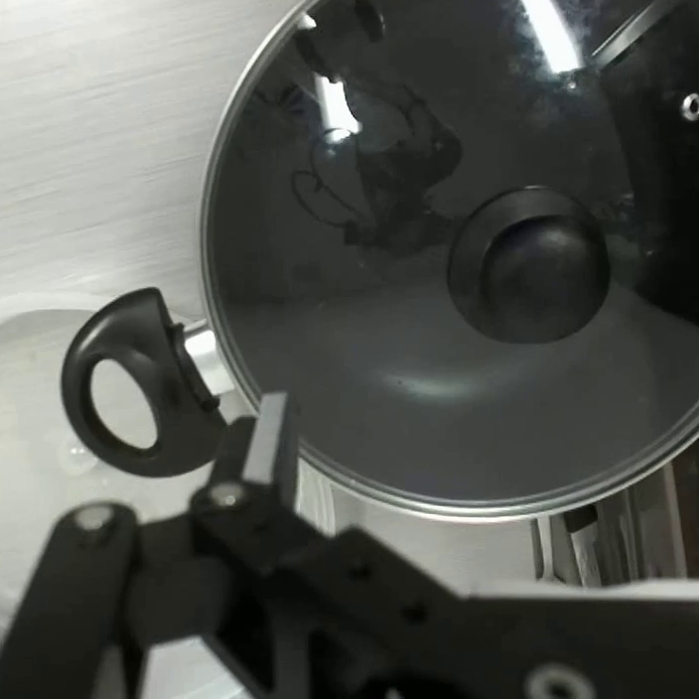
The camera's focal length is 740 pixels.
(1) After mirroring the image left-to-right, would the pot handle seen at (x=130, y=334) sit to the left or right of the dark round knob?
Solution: right
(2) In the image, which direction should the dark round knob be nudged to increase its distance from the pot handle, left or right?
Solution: right
